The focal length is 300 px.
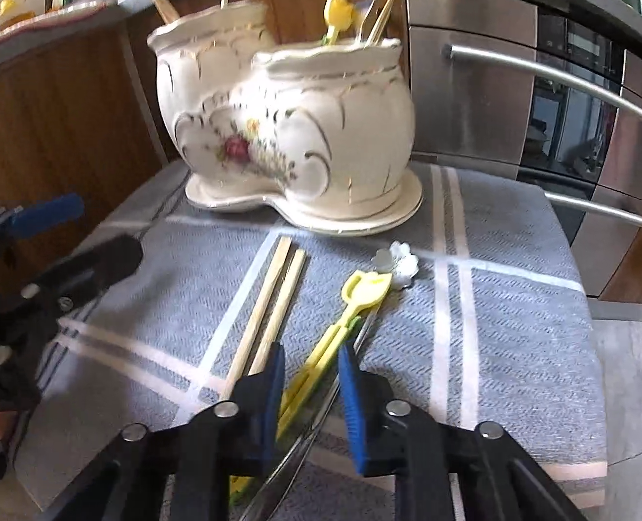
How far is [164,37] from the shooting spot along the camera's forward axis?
0.126m

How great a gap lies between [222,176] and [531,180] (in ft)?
1.690

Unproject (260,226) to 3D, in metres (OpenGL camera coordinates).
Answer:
(-0.044, 0.025, -0.217)

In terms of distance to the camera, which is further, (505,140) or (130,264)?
(505,140)

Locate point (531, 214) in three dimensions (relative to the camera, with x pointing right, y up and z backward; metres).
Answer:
(0.170, 0.040, -0.201)

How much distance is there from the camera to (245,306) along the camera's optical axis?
0.165 metres

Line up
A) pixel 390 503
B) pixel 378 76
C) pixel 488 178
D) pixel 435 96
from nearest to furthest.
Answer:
pixel 390 503, pixel 378 76, pixel 488 178, pixel 435 96

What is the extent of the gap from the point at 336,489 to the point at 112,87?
0.611 metres

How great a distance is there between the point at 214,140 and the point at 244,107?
0.031 metres

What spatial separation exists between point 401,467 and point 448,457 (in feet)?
0.044

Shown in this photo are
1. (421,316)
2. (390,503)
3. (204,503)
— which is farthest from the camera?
(421,316)

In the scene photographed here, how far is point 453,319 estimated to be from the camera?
14.3cm

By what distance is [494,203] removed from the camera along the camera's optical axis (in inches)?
8.31

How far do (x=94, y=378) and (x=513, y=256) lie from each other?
0.895 feet

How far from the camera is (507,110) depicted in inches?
14.48

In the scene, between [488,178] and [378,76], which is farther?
[488,178]

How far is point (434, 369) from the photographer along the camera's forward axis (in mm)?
126

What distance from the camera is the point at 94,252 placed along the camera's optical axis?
0.288 ft

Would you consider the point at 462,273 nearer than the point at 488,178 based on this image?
Yes

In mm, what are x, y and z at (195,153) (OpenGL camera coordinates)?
(-83, 72, -181)

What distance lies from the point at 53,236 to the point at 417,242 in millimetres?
465

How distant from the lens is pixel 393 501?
0.086 metres

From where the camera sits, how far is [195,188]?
0.228 meters
